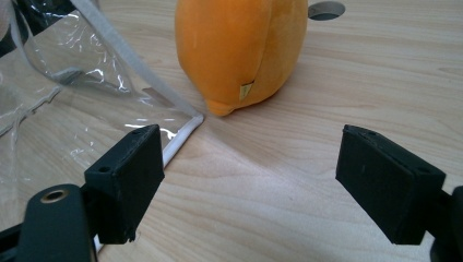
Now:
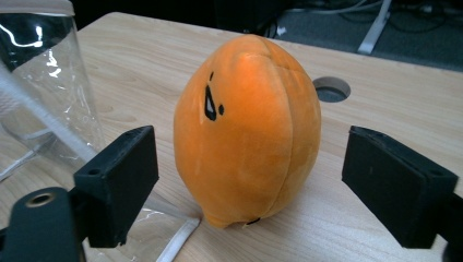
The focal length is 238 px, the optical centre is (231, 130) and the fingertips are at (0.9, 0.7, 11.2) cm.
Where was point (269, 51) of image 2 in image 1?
out of view
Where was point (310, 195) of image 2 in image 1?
[297, 87]
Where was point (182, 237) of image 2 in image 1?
[189, 129]
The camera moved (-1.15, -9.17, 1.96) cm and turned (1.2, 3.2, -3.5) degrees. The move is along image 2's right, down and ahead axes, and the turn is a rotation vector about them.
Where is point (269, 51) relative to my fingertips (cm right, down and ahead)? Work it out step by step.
Same point in image 1: out of view, so can't triangulate
Estimated depth ≈ 14.3 cm
Right of the camera = (x - centre x) * depth / focal length = (269 - 231) * 14.3 / 238 = 2.3 cm
Down from the camera = (y - centre y) * depth / focal length = (51 - 130) * 14.3 / 238 = -4.7 cm
Offset = (right, down, depth) - fingertips = (2.3, -4.7, 14.3) - (0.9, 0.7, 11.2) = (1.4, -5.4, 3.1) cm
Between the fingers? no
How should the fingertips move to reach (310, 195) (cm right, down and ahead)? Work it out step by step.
Same point in image 1: (297, 87)
Lens distortion: small
Corrected for the turn = (297, 87) rotated by (-1.2, -3.2, 3.5) degrees = (285, 96)
Disparity in y = 96 - 195 = -99 px
Pixels from centre = 96 - 130 = -34 px
Depth = (focal length * move down - pixels from centre * move ahead) / disparity = (238 * (-9.17) - (-34) * 1.96) / (-99) = (-2182.46 - (-66.64)) / (-99) = -2115.82 / (-99) = 21.4 cm
Right of the camera ≈ 7.2 cm
Down from the camera ≈ 5.9 cm
Offset = (right, down, depth) - fingertips = (7.2, 5.9, 21.4) - (0.9, 0.7, 11.2) = (6.3, 5.2, 10.2) cm
Between the fingers? no
